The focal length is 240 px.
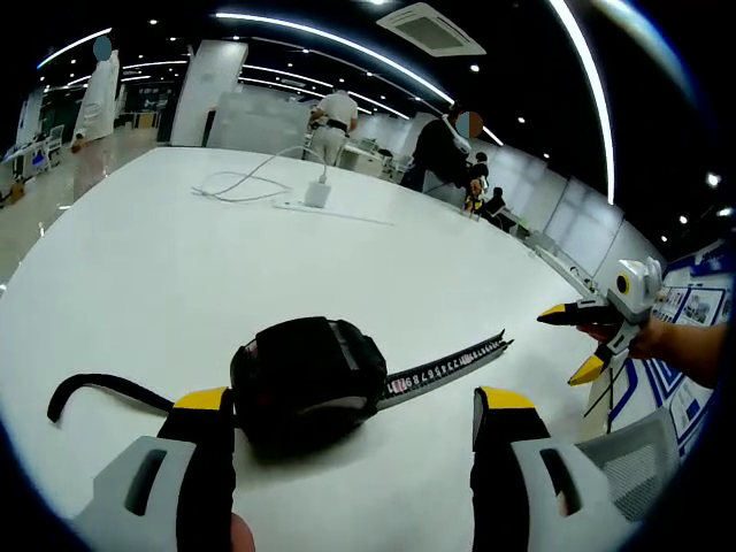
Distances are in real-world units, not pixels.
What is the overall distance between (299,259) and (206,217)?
0.563 feet

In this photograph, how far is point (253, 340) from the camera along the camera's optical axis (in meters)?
0.106

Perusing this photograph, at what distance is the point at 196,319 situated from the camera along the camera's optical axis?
6.90 inches

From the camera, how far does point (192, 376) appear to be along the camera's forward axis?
13.5cm

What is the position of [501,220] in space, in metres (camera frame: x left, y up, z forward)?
(-1.177, 0.502, 1.745)

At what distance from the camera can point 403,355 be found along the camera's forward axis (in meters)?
0.233

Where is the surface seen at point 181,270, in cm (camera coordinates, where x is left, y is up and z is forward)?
(19.3, 1.0, 21.0)

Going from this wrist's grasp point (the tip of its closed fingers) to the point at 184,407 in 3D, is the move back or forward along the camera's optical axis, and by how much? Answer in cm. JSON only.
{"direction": "back", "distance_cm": 4.3}

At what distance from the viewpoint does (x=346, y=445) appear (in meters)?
0.140

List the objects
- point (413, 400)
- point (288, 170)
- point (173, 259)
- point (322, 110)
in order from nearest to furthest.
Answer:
point (413, 400)
point (173, 259)
point (288, 170)
point (322, 110)

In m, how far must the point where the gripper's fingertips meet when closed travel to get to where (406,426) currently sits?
0.084

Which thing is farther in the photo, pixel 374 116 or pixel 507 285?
pixel 374 116

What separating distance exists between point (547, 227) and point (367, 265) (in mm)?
5614

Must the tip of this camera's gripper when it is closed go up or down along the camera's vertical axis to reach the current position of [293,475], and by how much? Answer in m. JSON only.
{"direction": "down", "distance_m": 0.062}

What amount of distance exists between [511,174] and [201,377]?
6503 mm

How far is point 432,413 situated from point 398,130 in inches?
266.93

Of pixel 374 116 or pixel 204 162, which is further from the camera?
pixel 374 116

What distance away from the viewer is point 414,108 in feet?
16.811

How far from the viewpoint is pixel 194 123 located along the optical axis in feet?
8.828

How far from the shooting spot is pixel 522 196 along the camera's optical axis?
4.539 m

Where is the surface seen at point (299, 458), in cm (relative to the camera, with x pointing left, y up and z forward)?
(3.9, -11.4, 12.2)

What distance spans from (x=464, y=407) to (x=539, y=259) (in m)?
1.659

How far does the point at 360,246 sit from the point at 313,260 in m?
0.110

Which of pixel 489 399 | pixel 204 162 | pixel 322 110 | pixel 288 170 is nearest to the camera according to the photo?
pixel 489 399

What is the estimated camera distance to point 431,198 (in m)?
1.301

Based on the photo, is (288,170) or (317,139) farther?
(317,139)

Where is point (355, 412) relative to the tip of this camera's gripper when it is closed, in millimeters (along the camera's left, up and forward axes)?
(6, -16, 9)
